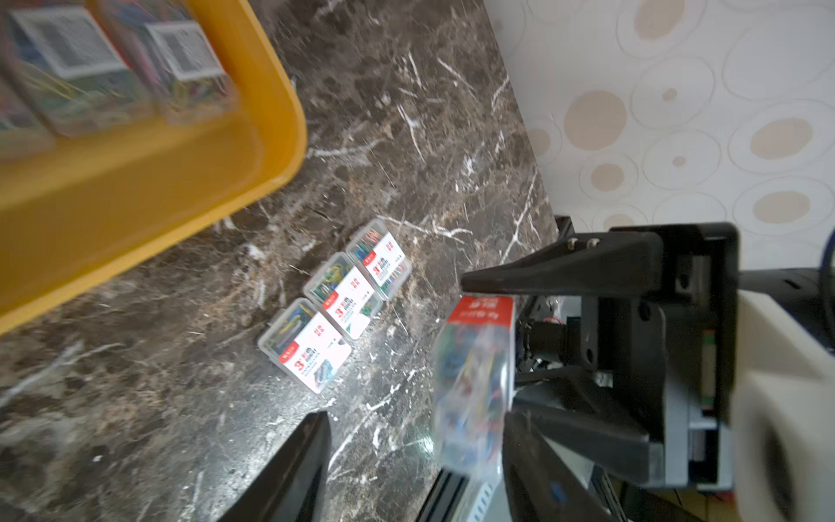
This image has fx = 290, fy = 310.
How far does the hand have to reach forward to get level with the storage box near 157,181? Reply in plain English. Answer: For the fingertips to be even with the storage box near 157,181, the arm must advance 14.4 centimetres.
How much do I need to move up or down, in my own frame, to center the gripper on the storage box near 157,181? Reply in plain English. Answer: To bring the jaws onto the storage box near 157,181 vertically in the wrist view, the gripper should travel 4.2 centimetres up.
Which way to the storage box near 157,181 from the tool tip, left or right? Reply in plain English. Answer: The lateral correction needed for the storage box near 157,181 is to the left.
